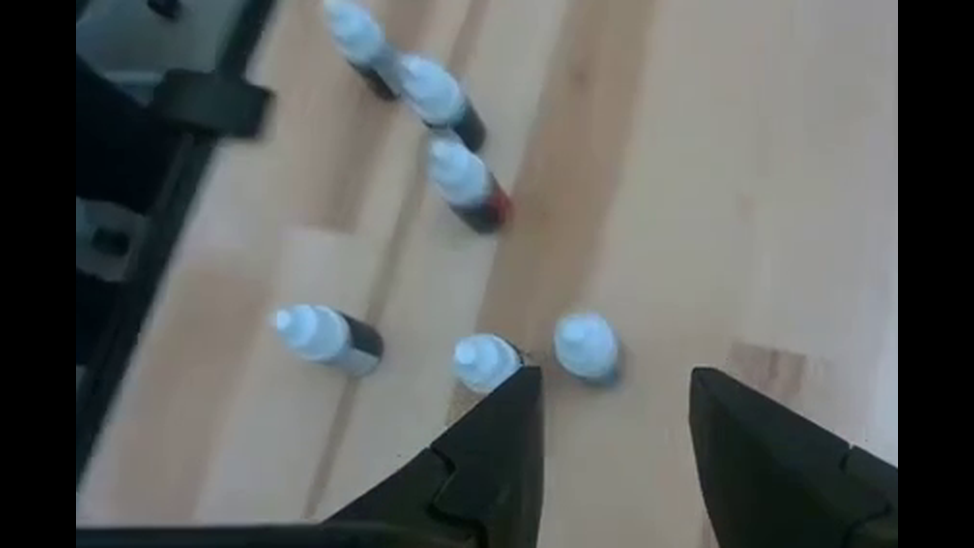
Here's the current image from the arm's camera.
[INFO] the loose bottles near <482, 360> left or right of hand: left
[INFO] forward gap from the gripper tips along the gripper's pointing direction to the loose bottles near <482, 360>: 6.3 cm
